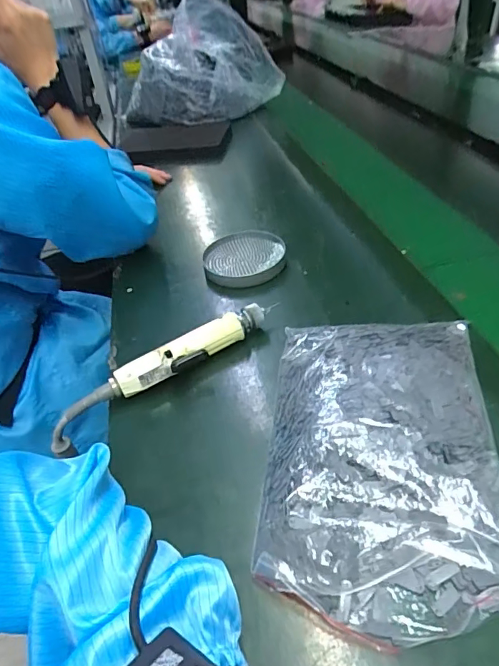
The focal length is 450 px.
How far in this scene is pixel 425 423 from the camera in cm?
36.4

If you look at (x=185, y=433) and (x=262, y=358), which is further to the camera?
(x=262, y=358)

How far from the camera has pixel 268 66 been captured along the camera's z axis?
115.1 cm

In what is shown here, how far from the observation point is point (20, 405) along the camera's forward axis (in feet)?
2.28

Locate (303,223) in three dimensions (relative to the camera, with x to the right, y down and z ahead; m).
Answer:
(0.083, -0.168, 0.688)

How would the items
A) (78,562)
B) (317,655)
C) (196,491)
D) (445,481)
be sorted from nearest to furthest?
(78,562), (317,655), (445,481), (196,491)

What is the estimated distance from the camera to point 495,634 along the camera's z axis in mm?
280

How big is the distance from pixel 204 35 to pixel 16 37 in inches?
29.24

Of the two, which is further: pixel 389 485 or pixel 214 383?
pixel 214 383

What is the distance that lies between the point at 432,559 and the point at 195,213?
62.1cm

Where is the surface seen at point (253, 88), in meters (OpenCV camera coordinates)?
(0.010, -0.642, 1.171)

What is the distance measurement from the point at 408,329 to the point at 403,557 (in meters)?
0.22

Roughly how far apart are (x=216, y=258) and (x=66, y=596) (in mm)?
476

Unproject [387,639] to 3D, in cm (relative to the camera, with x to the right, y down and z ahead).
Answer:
(8.7, 19.2, 28.5)

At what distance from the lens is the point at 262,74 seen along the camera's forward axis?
1165 mm

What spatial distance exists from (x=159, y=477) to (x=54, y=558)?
0.16 metres

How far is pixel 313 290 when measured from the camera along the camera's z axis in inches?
23.01

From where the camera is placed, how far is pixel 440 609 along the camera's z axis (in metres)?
0.30

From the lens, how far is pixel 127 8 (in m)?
2.34

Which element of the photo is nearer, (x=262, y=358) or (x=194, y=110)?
(x=262, y=358)

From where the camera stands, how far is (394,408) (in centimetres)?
37.8

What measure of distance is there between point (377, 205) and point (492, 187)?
1.252 ft

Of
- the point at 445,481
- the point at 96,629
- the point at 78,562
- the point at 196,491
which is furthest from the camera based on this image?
the point at 196,491
